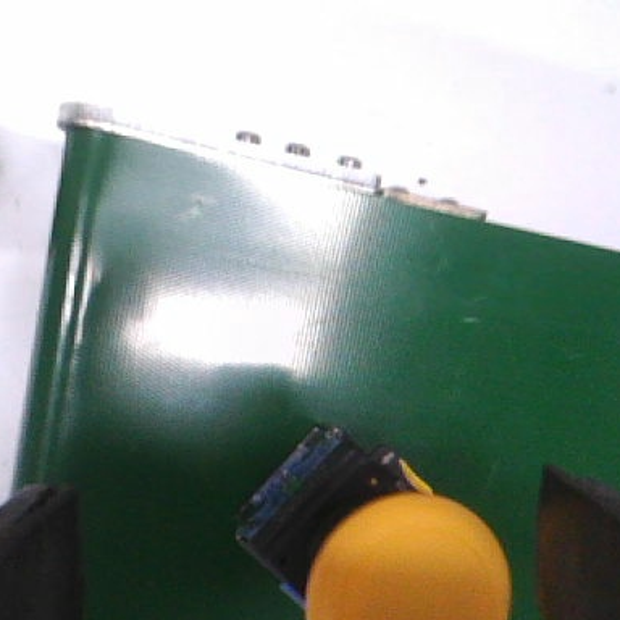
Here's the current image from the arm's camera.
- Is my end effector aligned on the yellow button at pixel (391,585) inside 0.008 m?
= No.
